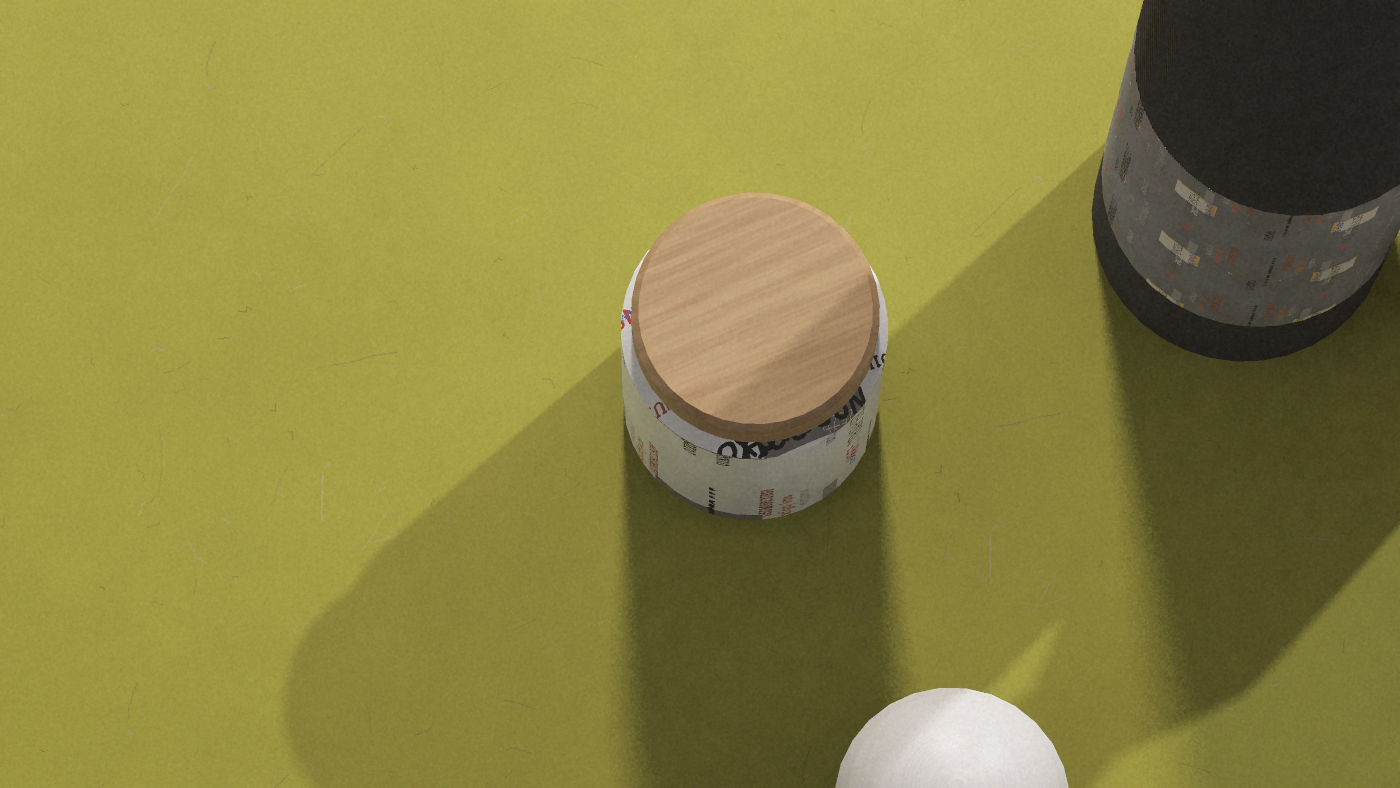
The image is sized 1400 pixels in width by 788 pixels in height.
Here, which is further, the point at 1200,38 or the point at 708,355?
the point at 708,355

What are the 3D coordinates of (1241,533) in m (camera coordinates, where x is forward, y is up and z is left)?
(1.637, -0.041, -0.158)

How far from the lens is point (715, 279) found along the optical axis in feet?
5.084

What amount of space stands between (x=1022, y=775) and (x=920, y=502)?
11.3cm

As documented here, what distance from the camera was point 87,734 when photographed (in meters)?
1.621

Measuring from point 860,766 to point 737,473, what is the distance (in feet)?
0.292

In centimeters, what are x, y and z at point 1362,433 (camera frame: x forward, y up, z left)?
(164.5, -1.2, -19.4)

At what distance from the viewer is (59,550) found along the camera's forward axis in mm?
1634

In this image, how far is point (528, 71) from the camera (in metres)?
1.671

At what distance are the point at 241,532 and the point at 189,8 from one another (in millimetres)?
161

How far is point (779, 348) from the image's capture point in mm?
1545

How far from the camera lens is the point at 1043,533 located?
5.371 feet

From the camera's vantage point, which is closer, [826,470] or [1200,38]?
[1200,38]

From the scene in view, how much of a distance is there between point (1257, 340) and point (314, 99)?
288mm

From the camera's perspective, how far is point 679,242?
5.093ft

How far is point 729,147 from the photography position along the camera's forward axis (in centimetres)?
166.5

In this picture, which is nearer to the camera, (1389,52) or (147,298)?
(1389,52)

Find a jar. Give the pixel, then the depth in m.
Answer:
(752, 356), 1.544 m
